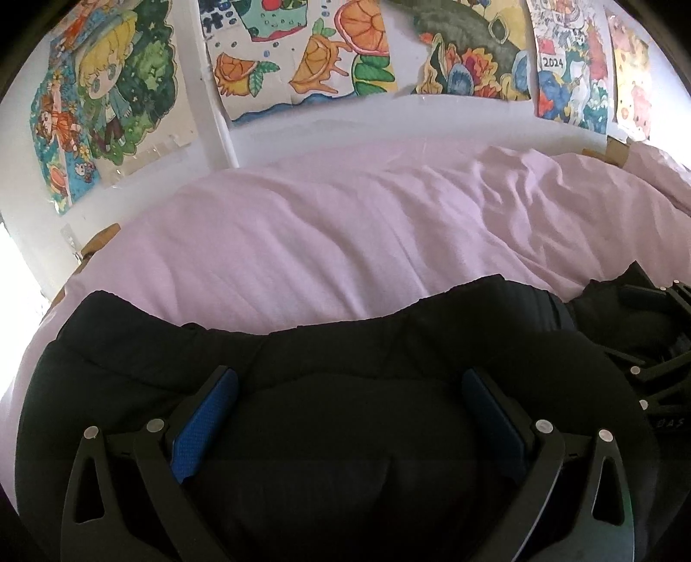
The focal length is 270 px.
The z-distance from the camera to the surface at x=291, y=219 is 20.5 centimetres.
Along the optical axis, the surface at x=191, y=319 is offset behind the surface at x=232, y=393 by 5.0 centimetres.
Between the surface at x=205, y=268 and the surface at x=435, y=245, the one that comes first in depth is the surface at x=205, y=268.
From the look of it, the surface at x=245, y=254 is 18.5 centimetres from the camera.
Seen from the camera, the surface at x=376, y=145 lies at a depth of 32.3 centimetres.
The estimated distance from the surface at x=245, y=254 to the surface at x=435, y=245 is 14.9 centimetres.
